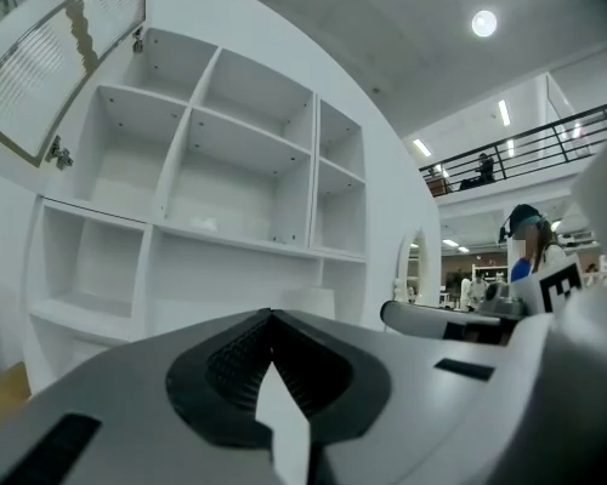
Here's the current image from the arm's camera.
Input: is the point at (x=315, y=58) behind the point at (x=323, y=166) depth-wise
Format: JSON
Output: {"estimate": true}
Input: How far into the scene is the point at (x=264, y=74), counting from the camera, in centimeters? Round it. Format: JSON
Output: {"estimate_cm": 51}
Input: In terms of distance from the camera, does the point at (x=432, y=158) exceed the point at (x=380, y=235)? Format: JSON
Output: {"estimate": true}
